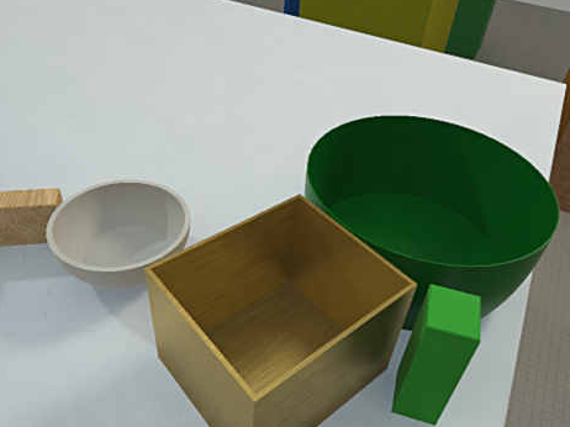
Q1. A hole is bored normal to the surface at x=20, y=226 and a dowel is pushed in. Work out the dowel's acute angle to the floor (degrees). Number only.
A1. 0

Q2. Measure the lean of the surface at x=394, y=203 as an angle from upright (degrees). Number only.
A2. 90

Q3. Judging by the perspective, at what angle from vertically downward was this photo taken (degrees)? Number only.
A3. 50

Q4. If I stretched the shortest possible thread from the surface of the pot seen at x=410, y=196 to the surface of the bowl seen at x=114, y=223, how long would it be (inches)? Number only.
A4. 3.6

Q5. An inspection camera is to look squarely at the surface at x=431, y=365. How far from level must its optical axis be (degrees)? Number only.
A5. 0

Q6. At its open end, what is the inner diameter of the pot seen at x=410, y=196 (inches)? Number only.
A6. 7.4

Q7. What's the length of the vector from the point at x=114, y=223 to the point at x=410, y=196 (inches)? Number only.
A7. 11.1

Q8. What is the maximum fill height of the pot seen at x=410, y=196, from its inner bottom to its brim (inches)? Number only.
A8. 3.2

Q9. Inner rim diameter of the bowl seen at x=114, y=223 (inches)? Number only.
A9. 3.9

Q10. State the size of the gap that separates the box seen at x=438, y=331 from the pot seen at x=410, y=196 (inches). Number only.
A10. 1.0

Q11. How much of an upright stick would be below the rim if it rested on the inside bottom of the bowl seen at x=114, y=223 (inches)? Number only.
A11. 1.4

